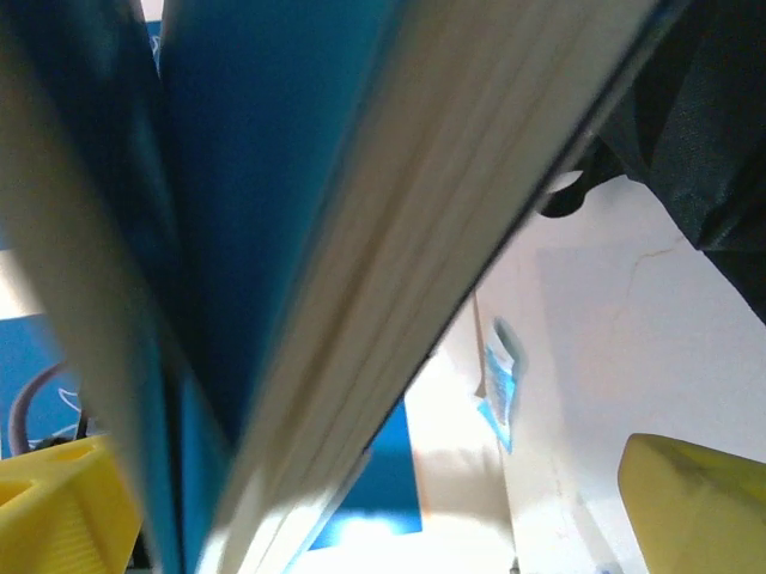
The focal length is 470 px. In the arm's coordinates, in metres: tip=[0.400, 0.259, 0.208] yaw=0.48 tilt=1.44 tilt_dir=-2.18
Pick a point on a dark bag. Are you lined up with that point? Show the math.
Dark bag: pixel (685, 134)
Going straight down, the gripper lands: right of the image
Offset right in the image ≈ -0.108 m
Offset up in the image ≈ -0.015 m
Image right, in the arm's axes = (cos(yaw), sin(yaw)) = (cos(0.48), sin(0.48)) = (0.887, 0.462)
Image up, in the arm's axes = (-sin(yaw), cos(yaw)) = (-0.462, 0.887)
Move = offset right × image right + offset up × image up = -0.108 × (0.887, 0.462) + (-0.015) × (-0.462, 0.887) = (-0.089, -0.063) m
Goal = tip + move = (0.400, 0.259) + (-0.089, -0.063) = (0.311, 0.196) m
Length of the move = √((-0.089)² + (-0.063)²) = 0.109 m
Lined up (within 0.02 m)? 0.109 ≥ 0.02, so no
